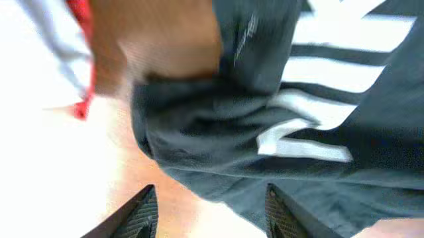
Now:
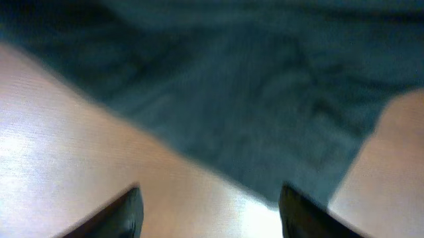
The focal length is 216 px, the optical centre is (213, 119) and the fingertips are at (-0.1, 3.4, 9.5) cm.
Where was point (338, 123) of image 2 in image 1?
[345, 218]
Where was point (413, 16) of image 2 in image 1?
out of view
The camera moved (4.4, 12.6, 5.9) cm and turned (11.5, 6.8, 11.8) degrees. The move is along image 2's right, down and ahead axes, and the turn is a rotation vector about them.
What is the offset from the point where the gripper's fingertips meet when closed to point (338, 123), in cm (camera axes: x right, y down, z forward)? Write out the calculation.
Match in image 1: (345, 218)
Lens distortion: small
With the camera's turn undone = (345, 218) rotated by (-11.5, -6.8, -11.8) degrees = (345, 237)
Shift in y = 237 - 123 = 114 px
Pixels from centre = 237 - 119 = 118 px
Depth = (focal length × move down - pixels from centre × move ahead) / shift = (216 × 12.6 - 118 × 5.9) / 114 = (2721.6 - 696.2) / 114 = 2025.4 / 114 = 17.8 cm
Right of the camera = (x - centre x) × depth / focal length = (338 - 213) × 17.8 / 216 = 10.3 cm
Down from the camera = (y - centre y) × depth / focal length = (123 - 119) × 17.8 / 216 = 0.3 cm
From the fingertips = (right, down, depth) - fingertips = (10.3, 0.3, 17.8) - (-0.1, 3.4, 9.5) = (10.4, -3.1, 8.3) cm
If I closed now, would that point be between the fingertips? no
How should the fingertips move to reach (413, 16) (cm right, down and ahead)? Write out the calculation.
Match in image 1: out of view, so can't triangulate
Depth by eye ≈ 15.4 cm
Right of the camera ≈ 14.5 cm
Down from the camera ≈ -7.4 cm
From the fingertips = (right, down, depth) - fingertips = (14.5, -7.4, 15.4) - (-0.1, 3.4, 9.5) = (14.6, -10.8, 5.9) cm
If I closed now, would that point be between the fingertips? no
